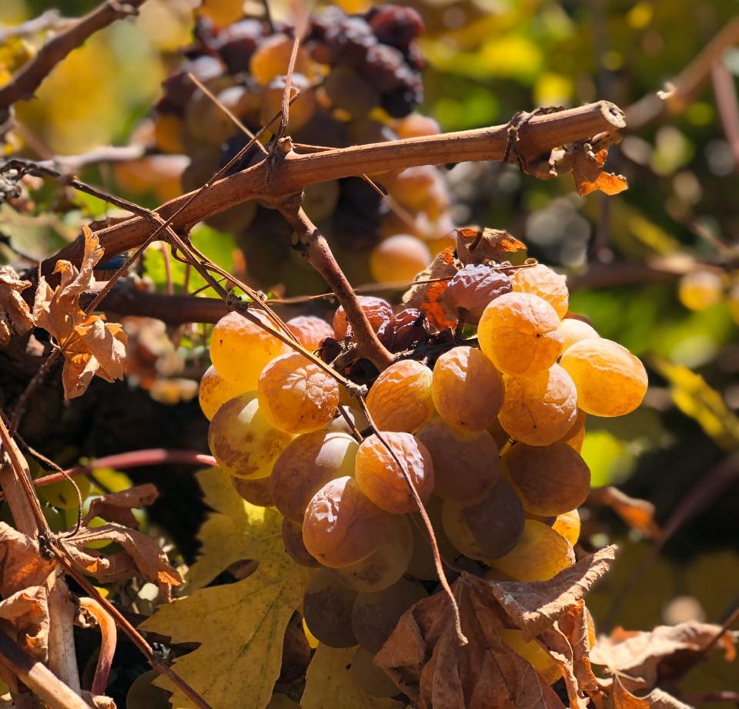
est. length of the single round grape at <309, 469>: 2 centimeters.
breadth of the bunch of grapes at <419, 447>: 10 centimeters.
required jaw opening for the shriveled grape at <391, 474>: 2 centimeters.
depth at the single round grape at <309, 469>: 32 centimeters.
